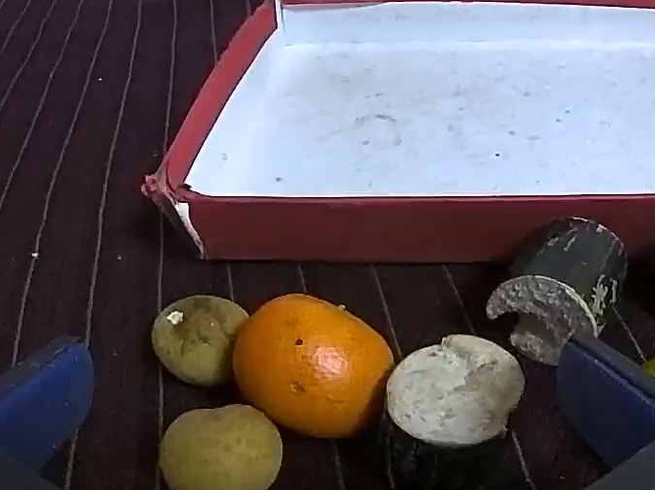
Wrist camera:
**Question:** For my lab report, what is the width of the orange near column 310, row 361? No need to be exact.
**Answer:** 39 mm.

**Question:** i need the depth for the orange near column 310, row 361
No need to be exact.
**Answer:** 169 mm.

